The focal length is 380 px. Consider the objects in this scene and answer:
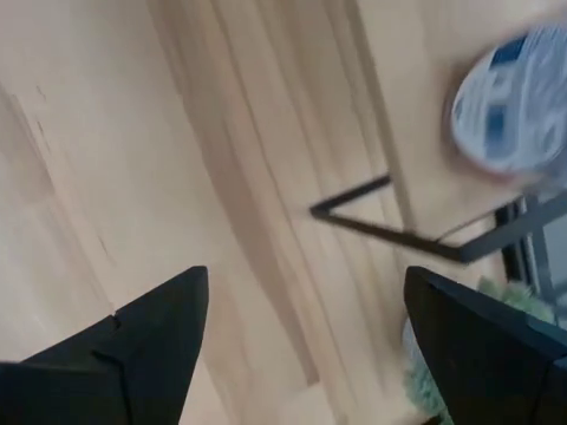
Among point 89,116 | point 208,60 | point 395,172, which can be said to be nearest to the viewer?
point 395,172

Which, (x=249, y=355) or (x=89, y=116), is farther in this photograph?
(x=249, y=355)

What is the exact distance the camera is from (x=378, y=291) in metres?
0.385

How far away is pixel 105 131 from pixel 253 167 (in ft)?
0.385

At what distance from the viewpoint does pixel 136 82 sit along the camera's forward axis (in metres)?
0.287

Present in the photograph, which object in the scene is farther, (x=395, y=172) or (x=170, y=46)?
(x=170, y=46)

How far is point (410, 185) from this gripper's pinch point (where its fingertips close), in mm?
117

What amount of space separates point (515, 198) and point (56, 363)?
0.240 meters

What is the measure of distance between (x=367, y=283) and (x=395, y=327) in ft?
0.200

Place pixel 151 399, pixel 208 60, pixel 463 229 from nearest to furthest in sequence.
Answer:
pixel 151 399 → pixel 463 229 → pixel 208 60

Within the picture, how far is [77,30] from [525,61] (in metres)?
0.279

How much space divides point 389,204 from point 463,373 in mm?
307

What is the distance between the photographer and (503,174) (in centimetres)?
17.5

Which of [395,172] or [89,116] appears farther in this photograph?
[89,116]

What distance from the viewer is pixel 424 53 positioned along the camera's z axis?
19.8 cm

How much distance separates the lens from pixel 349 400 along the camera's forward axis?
388 millimetres

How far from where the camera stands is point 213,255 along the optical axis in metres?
0.323

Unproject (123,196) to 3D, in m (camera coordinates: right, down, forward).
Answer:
(-0.124, -0.012, 0.293)

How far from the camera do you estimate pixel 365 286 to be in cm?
37.8

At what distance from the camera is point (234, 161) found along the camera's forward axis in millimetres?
319

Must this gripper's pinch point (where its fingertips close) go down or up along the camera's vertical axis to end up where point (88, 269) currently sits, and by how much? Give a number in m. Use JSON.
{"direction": "down", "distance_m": 0.025}

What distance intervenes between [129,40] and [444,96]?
0.224 meters

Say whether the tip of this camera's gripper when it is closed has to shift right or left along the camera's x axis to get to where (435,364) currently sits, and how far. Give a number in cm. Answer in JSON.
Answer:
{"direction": "right", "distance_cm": 2.8}

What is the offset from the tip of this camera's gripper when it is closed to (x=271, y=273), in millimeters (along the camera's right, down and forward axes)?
(-19, 35, 233)

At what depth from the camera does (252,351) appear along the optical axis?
0.345m

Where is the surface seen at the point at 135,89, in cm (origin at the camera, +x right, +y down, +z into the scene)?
(-11.2, -9.3, 28.7)

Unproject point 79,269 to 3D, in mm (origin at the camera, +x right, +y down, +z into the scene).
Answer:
(-156, 44, 288)
